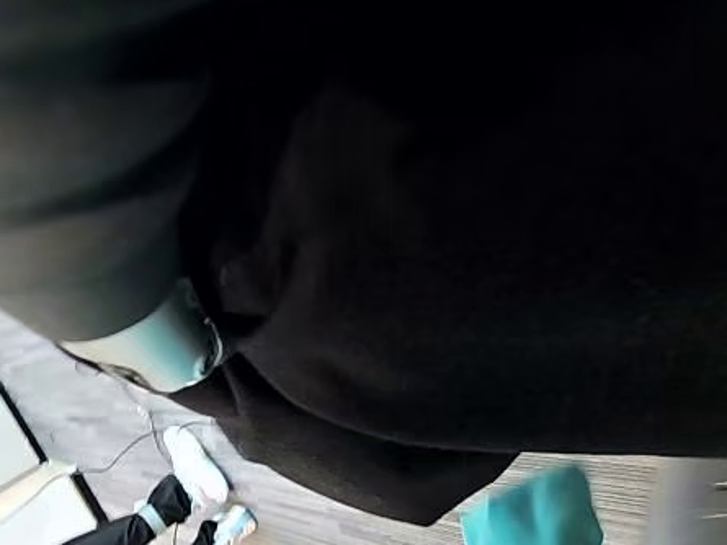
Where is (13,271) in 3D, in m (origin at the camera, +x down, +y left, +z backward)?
(0.000, 0.058, -0.075)

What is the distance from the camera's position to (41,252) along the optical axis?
74 millimetres

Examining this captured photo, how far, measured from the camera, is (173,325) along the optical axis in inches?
4.15

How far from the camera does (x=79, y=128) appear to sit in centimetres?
7.0

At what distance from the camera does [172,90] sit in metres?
0.079

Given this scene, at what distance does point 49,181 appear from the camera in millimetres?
66

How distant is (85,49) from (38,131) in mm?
14

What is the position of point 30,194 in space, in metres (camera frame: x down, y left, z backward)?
(-0.011, 0.047, -0.066)

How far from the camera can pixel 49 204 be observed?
0.068 m

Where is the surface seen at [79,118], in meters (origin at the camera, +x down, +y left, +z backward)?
(-0.023, 0.041, -0.070)

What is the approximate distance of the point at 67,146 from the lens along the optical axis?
6.7 centimetres

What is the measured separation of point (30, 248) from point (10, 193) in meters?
0.011

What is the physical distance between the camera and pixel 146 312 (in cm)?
10.1

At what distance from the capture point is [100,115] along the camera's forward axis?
7.3 centimetres
